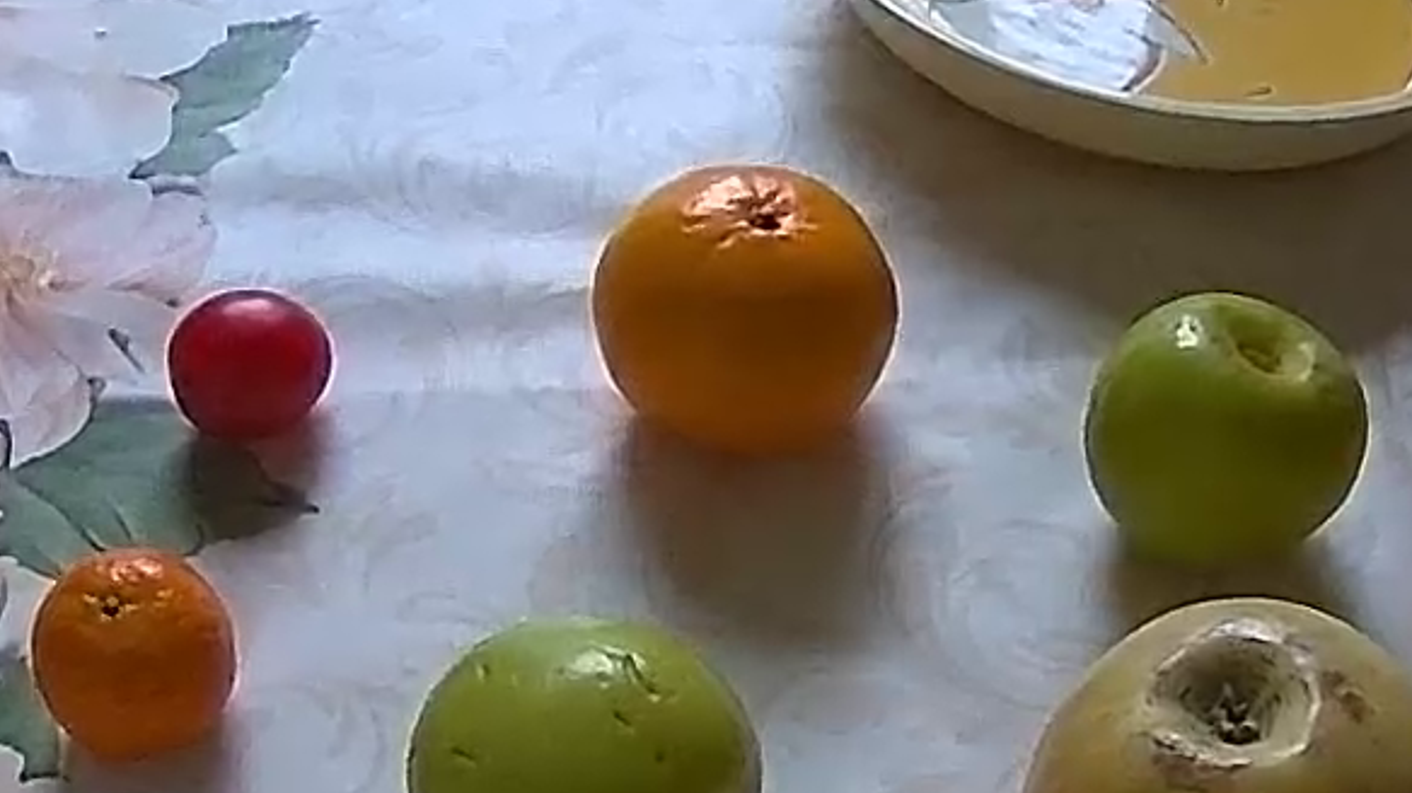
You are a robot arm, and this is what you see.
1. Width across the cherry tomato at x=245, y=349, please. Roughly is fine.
around 3cm
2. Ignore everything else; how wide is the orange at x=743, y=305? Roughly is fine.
around 5cm
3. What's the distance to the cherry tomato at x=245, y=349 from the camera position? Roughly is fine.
around 33cm
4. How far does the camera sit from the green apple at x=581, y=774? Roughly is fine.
around 25cm
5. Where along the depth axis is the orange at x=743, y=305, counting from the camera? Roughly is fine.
around 32cm
